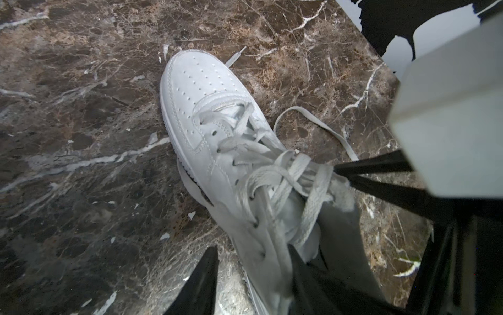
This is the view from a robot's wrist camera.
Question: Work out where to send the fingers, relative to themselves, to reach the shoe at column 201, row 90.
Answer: left: 1.7 in, then up: 2.4 in, then forward: 4.5 in

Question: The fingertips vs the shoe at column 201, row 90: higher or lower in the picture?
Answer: lower

